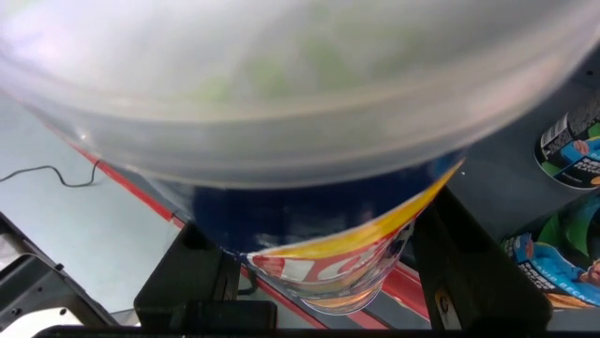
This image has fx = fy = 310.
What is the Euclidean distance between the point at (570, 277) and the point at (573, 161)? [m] 0.129
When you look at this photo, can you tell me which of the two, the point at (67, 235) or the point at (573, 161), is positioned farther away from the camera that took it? point at (67, 235)
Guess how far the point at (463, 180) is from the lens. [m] 0.295
